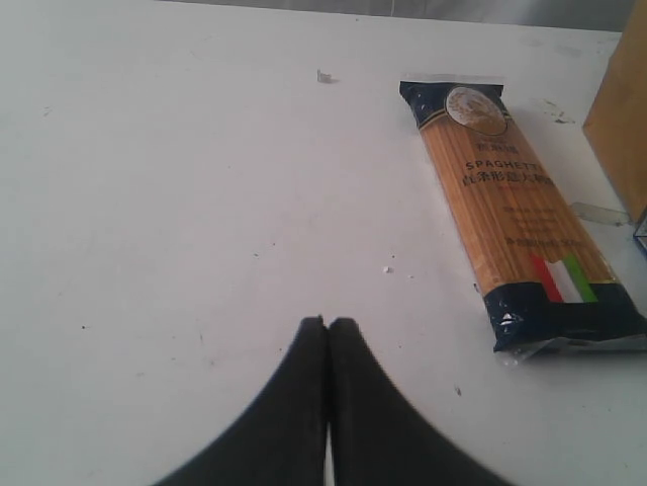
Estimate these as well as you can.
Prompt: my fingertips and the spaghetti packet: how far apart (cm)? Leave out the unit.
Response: 27.8

